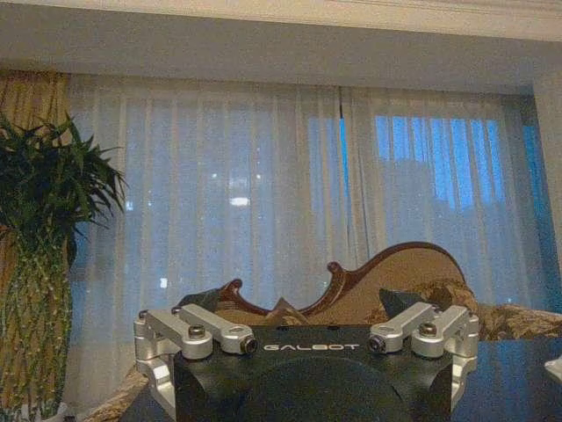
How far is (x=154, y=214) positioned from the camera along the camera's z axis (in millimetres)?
2530

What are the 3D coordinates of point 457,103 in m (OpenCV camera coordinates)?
(1.544, -0.988, 3.035)

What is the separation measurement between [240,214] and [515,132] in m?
2.540

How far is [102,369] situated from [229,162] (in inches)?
66.33

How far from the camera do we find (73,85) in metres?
2.543

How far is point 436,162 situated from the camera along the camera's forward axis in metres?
2.935

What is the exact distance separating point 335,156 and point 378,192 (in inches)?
17.90

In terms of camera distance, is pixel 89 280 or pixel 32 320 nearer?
pixel 32 320

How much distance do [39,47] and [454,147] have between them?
3.121 metres

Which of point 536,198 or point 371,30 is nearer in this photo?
point 371,30

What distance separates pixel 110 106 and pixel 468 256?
3046 millimetres

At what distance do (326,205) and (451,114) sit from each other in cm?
142.5

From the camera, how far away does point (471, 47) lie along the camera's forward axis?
212.6 cm

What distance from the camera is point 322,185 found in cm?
273.9

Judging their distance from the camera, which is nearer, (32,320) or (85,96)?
(32,320)

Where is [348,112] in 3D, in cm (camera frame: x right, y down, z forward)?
(54.9, -85.9, 287.9)

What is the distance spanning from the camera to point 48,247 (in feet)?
5.486

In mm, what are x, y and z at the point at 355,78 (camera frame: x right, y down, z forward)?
(538, -1006, 2542)

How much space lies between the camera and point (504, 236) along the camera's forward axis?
2880 mm

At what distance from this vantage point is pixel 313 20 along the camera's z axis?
1.890 metres

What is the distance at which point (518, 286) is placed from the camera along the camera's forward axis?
2.798 meters
